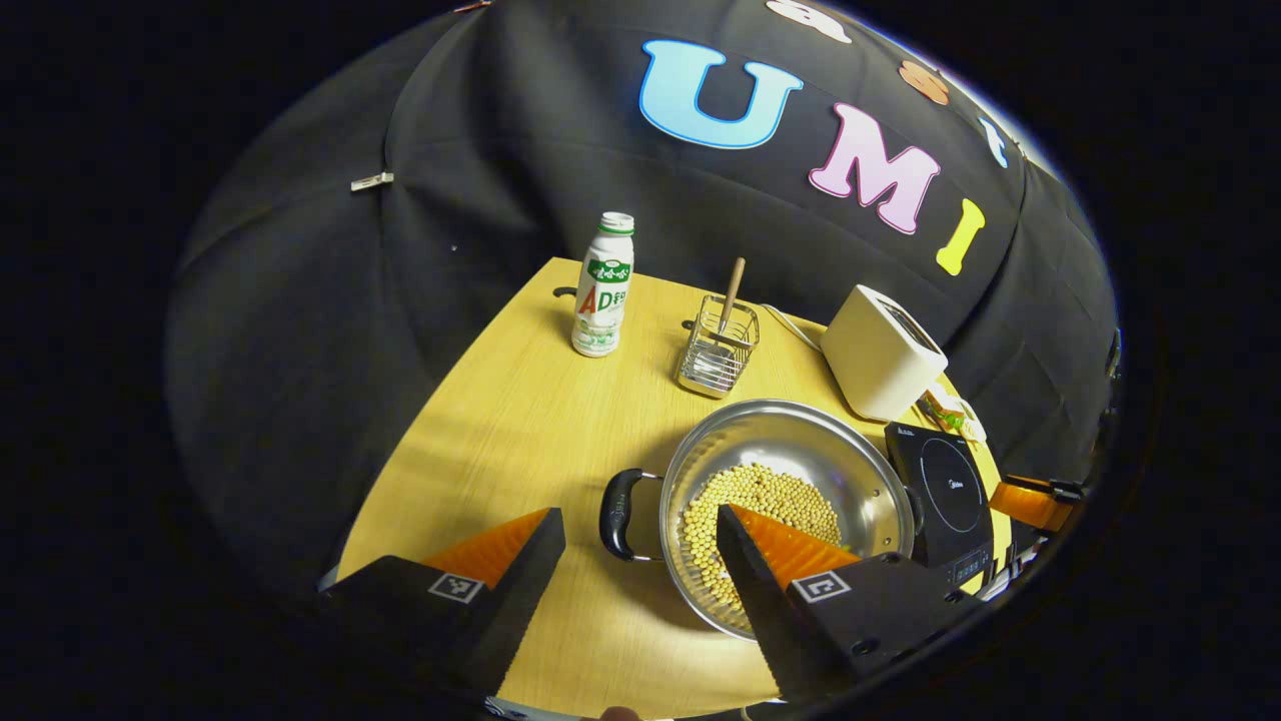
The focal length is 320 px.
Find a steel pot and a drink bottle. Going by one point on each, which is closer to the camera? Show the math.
Steel pot: pixel (791, 436), depth ≈ 31.1 cm
Drink bottle: pixel (603, 285), depth ≈ 34.8 cm
Compare the depths: 31.1 < 34.8
Closer: steel pot
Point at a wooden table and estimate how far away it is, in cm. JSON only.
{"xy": [520, 421], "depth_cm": 30.5}
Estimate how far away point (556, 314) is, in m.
0.473
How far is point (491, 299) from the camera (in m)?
0.696
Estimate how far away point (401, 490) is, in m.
0.204
